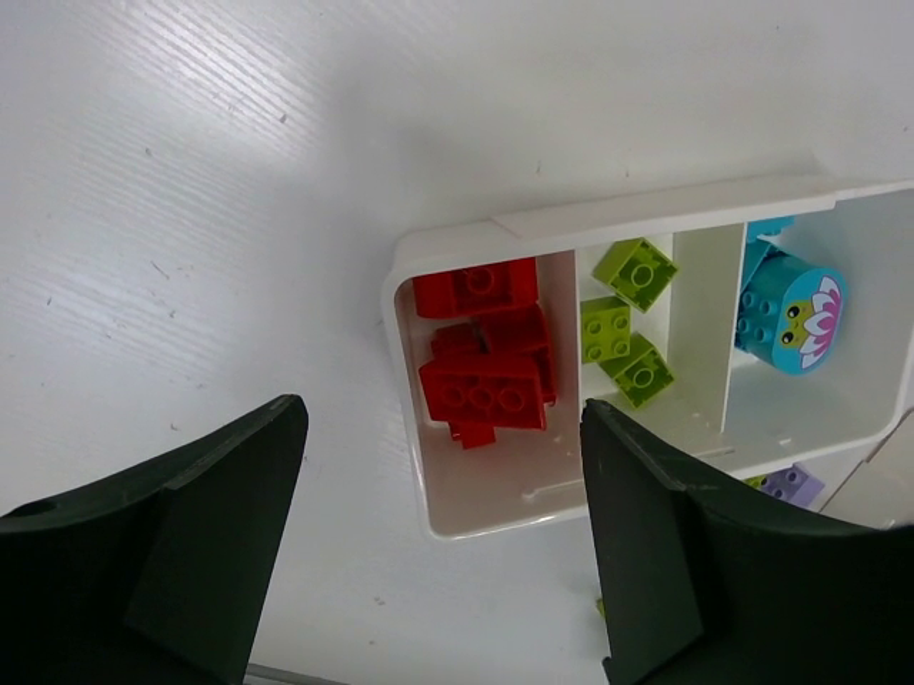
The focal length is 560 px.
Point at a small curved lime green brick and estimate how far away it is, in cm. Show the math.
Location: (633, 267)
Edges: (610, 250), (662, 290)
Span in pixels = √((662 - 610)² + (290 - 250)²) = 66 px
Actual span ≈ 3.8 cm
Distance from the camera = focal length × actual span / span in pixels = 560 × 3.8 / 66 = 32.2 cm
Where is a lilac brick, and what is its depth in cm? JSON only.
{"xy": [791, 485], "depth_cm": 40.2}
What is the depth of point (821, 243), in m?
0.320
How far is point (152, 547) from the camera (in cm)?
8.0
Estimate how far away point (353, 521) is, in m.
0.367
